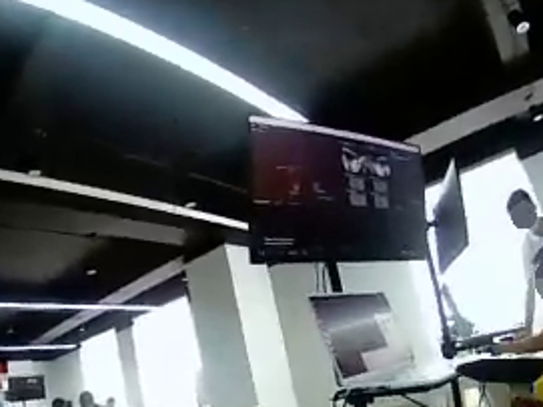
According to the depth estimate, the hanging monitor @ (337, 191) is 1.10 metres from the camera.
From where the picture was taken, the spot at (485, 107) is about 3.75 metres away.
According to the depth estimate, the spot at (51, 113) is 2.75 metres from the camera.
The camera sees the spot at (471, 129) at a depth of 4.10 metres.
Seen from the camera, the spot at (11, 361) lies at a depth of 5.34 metres.
